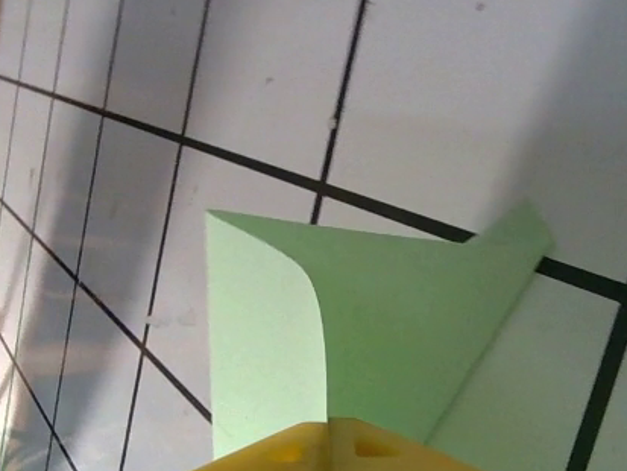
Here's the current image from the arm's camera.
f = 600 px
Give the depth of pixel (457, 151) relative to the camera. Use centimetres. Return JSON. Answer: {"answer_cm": 15.3}
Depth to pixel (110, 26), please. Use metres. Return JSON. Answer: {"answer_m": 0.342}
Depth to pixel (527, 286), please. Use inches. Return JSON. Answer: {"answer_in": 5.4}
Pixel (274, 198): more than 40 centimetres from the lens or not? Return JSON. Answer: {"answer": false}
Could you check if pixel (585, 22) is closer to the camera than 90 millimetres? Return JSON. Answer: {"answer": false}
